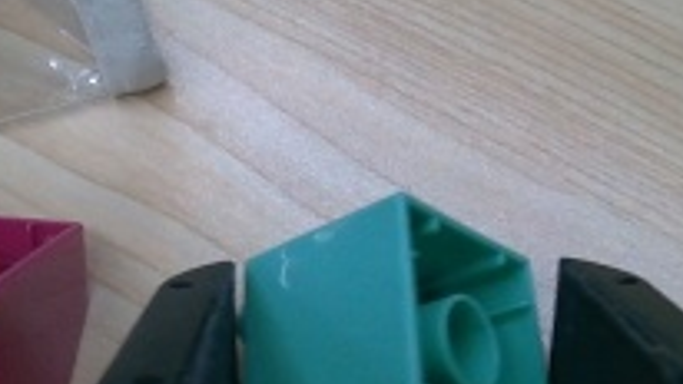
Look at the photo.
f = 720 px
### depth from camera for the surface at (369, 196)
12.2 centimetres

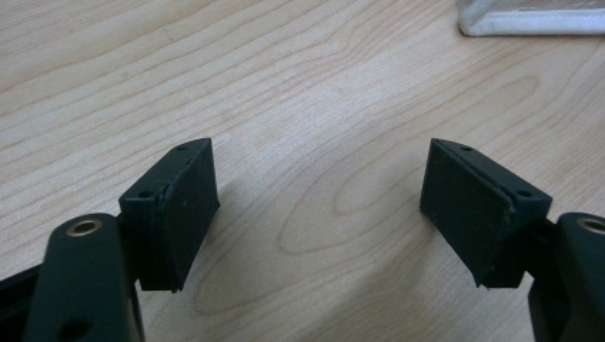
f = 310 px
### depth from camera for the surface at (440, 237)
10.1 centimetres

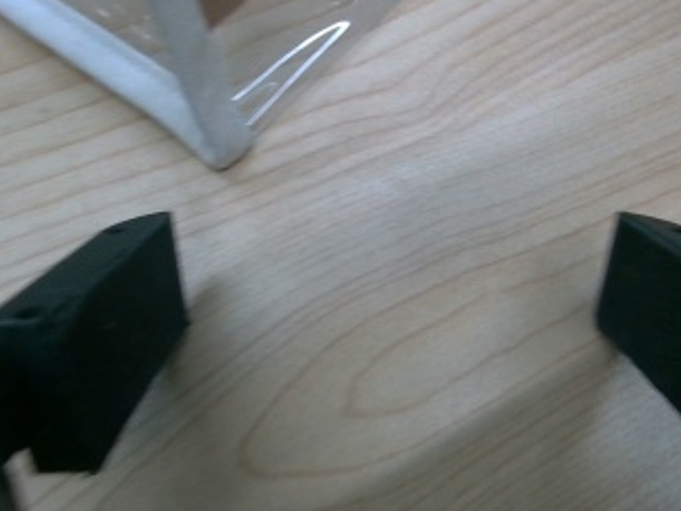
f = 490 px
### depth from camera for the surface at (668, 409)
9.1 centimetres

